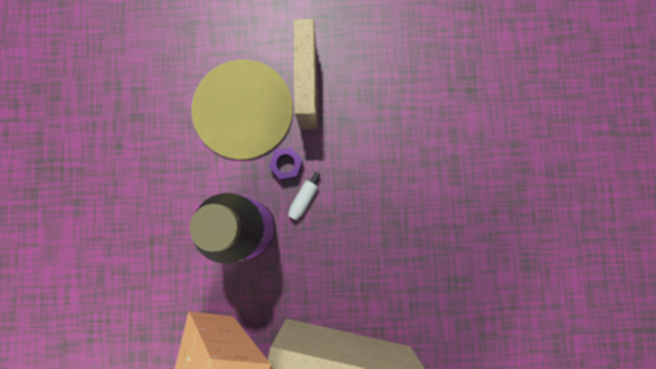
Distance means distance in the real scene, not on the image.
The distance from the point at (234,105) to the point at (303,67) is 3 inches.
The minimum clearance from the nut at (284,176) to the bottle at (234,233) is 1 inch.
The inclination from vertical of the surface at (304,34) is 90°.
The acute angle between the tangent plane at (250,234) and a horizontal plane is 62°.
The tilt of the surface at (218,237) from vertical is 90°.
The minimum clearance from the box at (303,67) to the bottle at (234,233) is 3 inches.
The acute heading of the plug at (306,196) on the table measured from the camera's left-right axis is 60°.
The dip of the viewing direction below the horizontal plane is 84°.
